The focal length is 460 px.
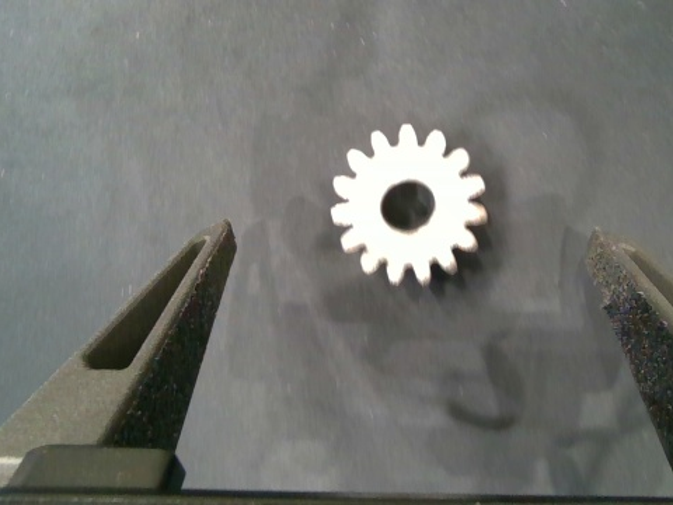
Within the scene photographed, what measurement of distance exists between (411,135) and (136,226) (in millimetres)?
98

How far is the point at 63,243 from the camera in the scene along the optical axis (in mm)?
165

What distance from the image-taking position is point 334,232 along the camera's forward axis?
5.97 inches

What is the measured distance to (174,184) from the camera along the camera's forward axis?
0.512ft

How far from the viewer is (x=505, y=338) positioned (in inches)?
5.92

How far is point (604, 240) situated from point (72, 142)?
166mm

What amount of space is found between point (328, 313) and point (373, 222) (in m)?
0.045

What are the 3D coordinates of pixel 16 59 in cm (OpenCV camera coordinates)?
(-10.4, -6.3, 15.7)

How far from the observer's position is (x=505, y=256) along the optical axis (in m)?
0.146

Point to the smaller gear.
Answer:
[410,206]

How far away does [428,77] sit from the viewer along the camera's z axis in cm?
14.0

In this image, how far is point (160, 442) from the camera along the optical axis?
85mm

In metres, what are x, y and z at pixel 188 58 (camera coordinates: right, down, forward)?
(-0.047, -0.062, 0.149)

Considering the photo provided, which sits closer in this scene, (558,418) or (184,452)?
(558,418)

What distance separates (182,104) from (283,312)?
76mm

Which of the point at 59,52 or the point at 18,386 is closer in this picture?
the point at 59,52

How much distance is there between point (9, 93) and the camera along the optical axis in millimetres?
159

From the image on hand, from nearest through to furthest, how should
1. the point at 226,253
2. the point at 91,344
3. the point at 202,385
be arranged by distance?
the point at 91,344 → the point at 226,253 → the point at 202,385
